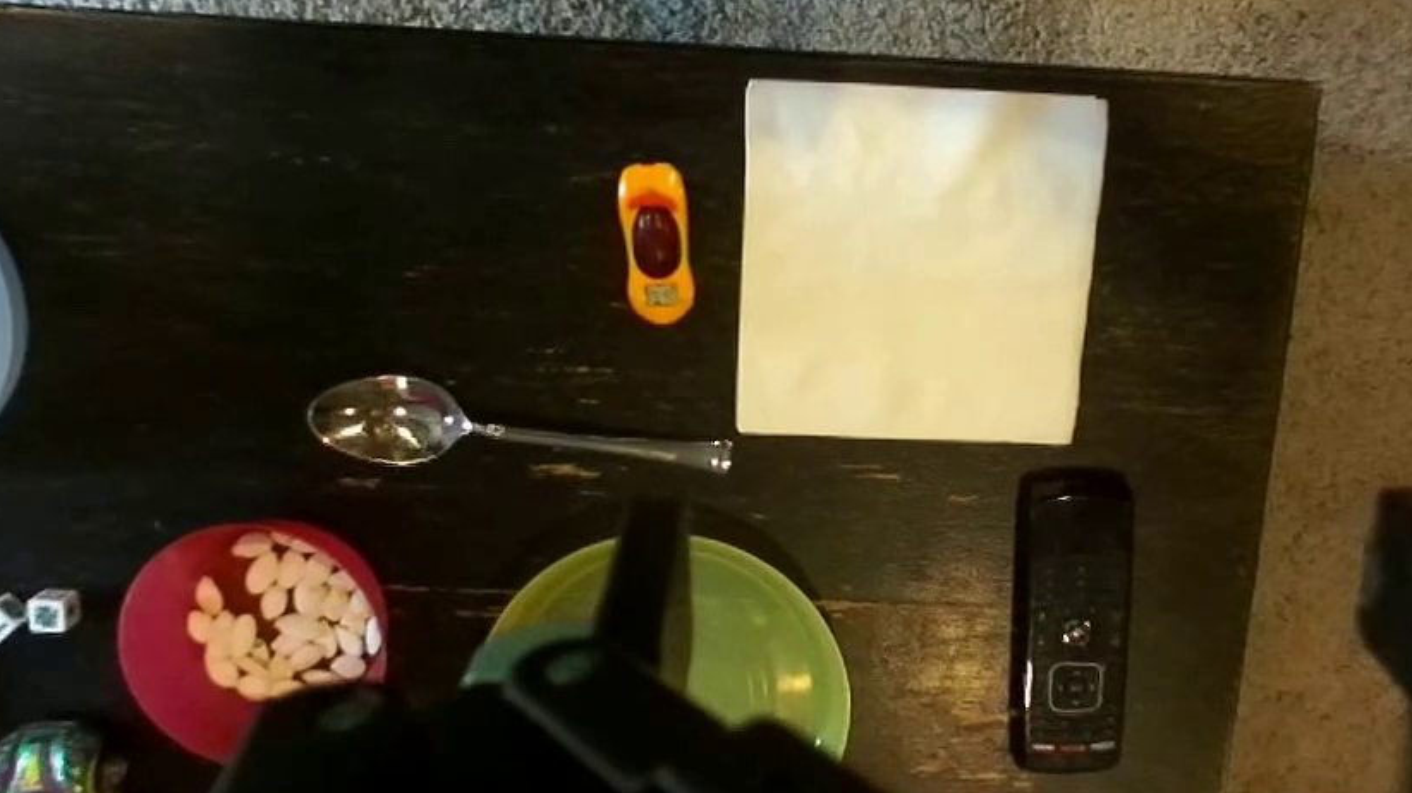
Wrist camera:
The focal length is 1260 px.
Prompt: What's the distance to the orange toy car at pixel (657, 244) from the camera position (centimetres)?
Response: The depth of the orange toy car at pixel (657, 244) is 58.3 centimetres.

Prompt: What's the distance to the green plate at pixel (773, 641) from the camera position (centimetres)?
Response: The depth of the green plate at pixel (773, 641) is 63.0 centimetres.

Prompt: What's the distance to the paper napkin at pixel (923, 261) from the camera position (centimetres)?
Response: The depth of the paper napkin at pixel (923, 261) is 59.5 centimetres.

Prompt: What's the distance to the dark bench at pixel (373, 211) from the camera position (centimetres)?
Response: The depth of the dark bench at pixel (373, 211) is 58.0 centimetres.

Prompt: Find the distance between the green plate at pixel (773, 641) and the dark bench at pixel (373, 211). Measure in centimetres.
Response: The 3D distance between the green plate at pixel (773, 641) and the dark bench at pixel (373, 211) comes to 28.1 centimetres.

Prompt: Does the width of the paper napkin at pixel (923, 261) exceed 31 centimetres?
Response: no

